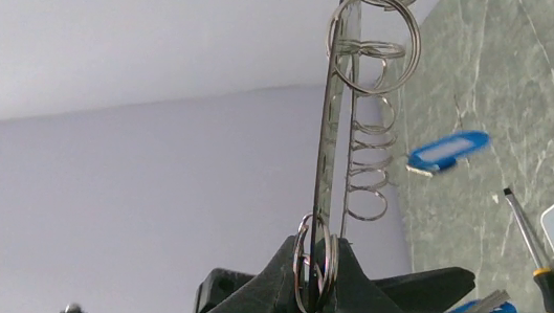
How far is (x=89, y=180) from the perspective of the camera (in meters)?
0.83

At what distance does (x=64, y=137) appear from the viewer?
0.85 metres

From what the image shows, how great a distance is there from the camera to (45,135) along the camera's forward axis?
2.774 ft

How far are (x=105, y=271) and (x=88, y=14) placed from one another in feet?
1.41

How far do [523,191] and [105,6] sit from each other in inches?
20.24

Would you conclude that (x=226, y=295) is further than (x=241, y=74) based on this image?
No

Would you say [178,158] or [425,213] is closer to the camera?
[425,213]

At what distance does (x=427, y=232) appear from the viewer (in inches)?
27.96

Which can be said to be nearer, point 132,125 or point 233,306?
point 233,306

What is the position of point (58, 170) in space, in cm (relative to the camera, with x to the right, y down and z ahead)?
(-37.0, 2.6, 83.2)

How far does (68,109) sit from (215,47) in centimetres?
31.9

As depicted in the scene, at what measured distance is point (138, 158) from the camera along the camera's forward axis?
84.4cm

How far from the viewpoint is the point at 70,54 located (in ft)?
2.17

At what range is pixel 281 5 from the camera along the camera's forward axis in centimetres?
59.1

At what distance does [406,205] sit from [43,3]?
0.60 m

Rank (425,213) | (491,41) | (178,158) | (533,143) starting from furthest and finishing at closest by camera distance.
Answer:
(178,158) → (425,213) → (491,41) → (533,143)

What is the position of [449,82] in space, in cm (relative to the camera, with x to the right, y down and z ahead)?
(23.0, -9.9, 58.7)

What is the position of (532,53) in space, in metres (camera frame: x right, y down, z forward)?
(0.249, -0.101, 0.419)

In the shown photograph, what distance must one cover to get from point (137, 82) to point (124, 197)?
0.664 ft

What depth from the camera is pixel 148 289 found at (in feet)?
2.60

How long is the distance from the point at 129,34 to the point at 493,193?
0.50 metres

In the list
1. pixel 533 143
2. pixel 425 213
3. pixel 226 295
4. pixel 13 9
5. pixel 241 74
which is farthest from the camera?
pixel 241 74

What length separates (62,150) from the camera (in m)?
0.84
